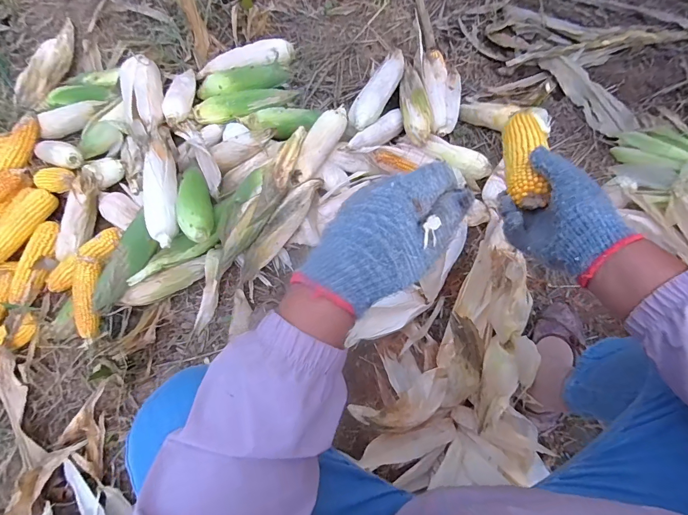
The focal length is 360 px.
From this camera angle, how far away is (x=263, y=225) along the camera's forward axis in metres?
0.765

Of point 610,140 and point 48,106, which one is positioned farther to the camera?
point 48,106

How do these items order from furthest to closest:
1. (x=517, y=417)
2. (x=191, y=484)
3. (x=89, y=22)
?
(x=89, y=22)
(x=517, y=417)
(x=191, y=484)

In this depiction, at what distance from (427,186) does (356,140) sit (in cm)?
59.2

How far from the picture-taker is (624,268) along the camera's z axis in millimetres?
328

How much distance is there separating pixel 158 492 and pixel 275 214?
58.8cm

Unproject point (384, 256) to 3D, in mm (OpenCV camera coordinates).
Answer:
(27, -1, 245)

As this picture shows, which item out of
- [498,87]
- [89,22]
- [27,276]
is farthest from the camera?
[89,22]

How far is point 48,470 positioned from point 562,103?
1.387m

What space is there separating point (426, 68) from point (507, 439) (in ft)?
2.823

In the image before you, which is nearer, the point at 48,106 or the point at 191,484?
the point at 191,484

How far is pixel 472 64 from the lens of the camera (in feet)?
3.262

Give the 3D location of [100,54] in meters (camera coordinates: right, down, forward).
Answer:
(-0.733, -0.613, 1.085)

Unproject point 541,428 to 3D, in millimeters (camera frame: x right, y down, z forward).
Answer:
(371, 321, 676)

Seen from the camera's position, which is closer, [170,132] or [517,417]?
[517,417]

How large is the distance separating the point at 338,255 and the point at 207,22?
3.590 ft

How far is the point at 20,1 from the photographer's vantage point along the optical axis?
1.207m

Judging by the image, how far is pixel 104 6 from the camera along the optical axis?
1.066 metres

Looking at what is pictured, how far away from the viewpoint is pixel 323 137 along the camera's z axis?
32.08 inches

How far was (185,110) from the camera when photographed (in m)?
0.875

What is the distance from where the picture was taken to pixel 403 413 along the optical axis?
0.615 metres

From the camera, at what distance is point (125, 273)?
764 mm

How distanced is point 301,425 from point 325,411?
0.021 m
